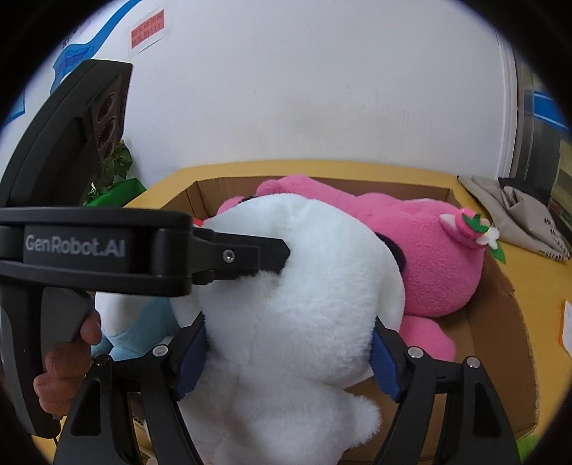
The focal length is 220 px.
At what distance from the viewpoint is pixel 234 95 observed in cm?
62.1

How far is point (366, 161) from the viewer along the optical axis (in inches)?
26.58

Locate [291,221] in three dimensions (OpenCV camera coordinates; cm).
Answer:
(0.2, -1.3, 11.0)

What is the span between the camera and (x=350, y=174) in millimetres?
578

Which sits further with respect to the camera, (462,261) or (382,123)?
(382,123)

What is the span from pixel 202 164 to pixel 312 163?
47.1cm

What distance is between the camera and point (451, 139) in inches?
20.65

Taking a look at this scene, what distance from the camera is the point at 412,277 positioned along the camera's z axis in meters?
0.166

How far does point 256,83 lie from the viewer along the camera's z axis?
22.88 inches

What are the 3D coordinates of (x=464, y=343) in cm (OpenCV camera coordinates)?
(19.4, 10.6, 16.6)

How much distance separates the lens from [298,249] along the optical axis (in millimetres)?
102

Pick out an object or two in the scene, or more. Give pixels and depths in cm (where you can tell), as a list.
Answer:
- panda (304,286): 9.5 cm
- box (497,322)
- pink plush (429,258): 15.7 cm
- green plant (114,172): 78.6 cm

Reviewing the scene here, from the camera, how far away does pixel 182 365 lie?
6.4cm

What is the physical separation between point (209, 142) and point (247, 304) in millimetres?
850

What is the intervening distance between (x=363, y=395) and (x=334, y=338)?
123 millimetres

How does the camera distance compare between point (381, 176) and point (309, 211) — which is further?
point (381, 176)

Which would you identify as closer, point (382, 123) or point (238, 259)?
point (238, 259)

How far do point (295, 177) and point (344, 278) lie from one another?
6.98 inches
